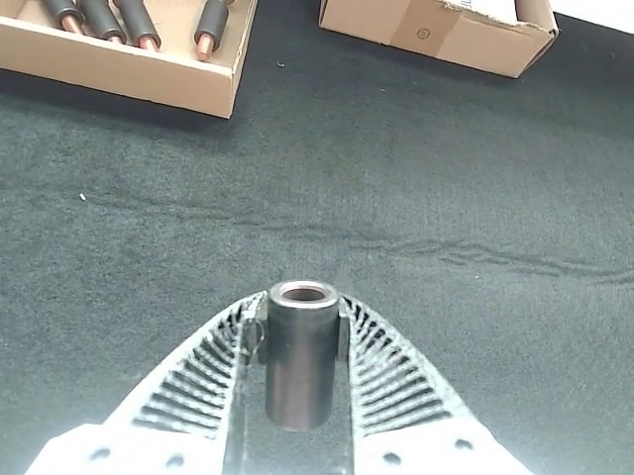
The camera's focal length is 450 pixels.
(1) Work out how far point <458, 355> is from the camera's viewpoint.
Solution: ~27.9 centimetres
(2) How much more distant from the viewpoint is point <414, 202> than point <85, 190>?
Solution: ~5.2 centimetres
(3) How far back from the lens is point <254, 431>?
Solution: ~23.4 centimetres
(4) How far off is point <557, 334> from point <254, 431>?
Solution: ~20.8 centimetres
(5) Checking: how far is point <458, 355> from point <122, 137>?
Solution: ~25.8 centimetres
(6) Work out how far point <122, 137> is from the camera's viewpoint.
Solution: ~29.9 centimetres
